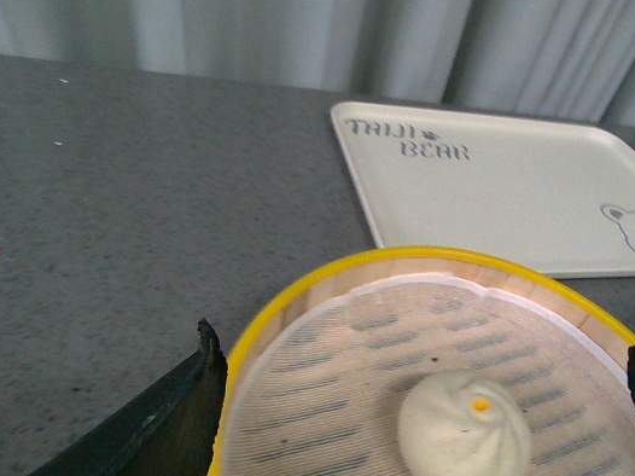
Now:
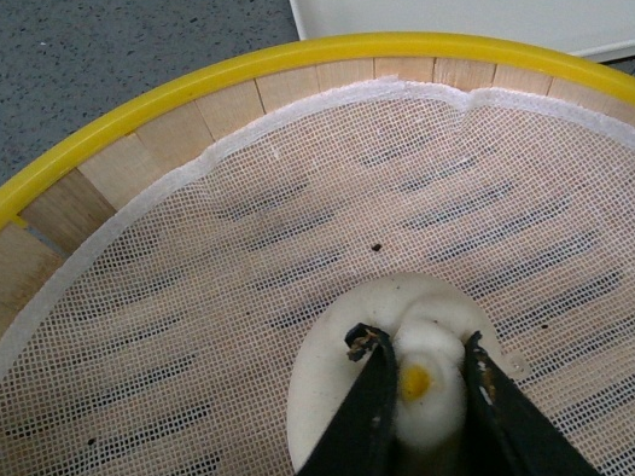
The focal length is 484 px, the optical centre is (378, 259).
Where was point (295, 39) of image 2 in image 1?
[359, 234]
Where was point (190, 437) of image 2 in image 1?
[341, 446]
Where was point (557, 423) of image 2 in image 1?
[534, 459]
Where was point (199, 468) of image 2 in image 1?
[348, 462]
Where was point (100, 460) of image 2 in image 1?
[291, 452]
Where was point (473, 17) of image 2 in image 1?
[464, 243]
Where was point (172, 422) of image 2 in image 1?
[330, 436]
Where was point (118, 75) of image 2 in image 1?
[244, 232]
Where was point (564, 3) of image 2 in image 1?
[514, 245]
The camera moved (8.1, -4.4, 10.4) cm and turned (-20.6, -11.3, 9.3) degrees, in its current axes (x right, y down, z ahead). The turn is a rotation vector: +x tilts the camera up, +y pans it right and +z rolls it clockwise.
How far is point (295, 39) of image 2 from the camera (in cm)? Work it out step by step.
In image 1: (359, 234)
Lens distortion: small
With the camera's turn undone = (359, 234) rotated by (20.6, 11.3, -9.3) degrees = (439, 42)
Parallax in x = 439 - 295 = 144 px
Pixels from centre = 439 - 378 = 61 px
Depth = (focal length * move right - pixels from centre * move ahead) / parallax = (484 * 8.1 - 61 * 10.4) / 144 = (3920.4 - 634.4) / 144 = 3286 / 144 = 22.8 cm
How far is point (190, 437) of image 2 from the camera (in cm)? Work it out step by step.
In image 1: (341, 446)
Lens distortion: small
With the camera's turn undone = (341, 446) rotated by (20.6, 11.3, -9.3) degrees = (452, 260)
Parallax in x = 452 - 190 = 262 px
Pixels from centre = 452 - 378 = 74 px
Depth = (focal length * move right - pixels from centre * move ahead) / parallax = (484 * 8.1 - 74 * 10.4) / 262 = (3920.4 - 769.6) / 262 = 3150.8 / 262 = 12.0 cm
